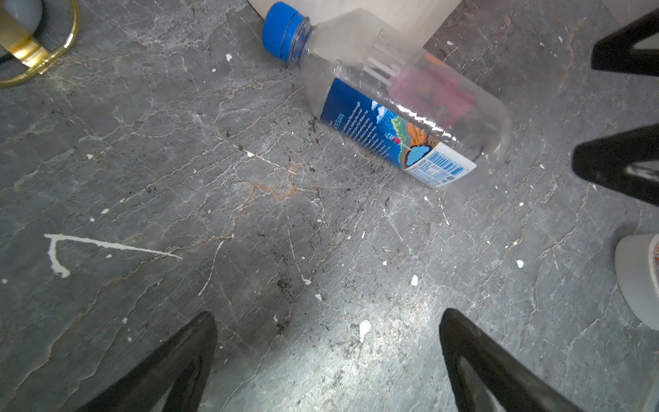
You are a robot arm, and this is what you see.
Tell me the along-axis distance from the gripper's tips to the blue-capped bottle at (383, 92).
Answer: Approx. 9.0 cm
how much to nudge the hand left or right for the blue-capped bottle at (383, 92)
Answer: 3.4 cm to the right
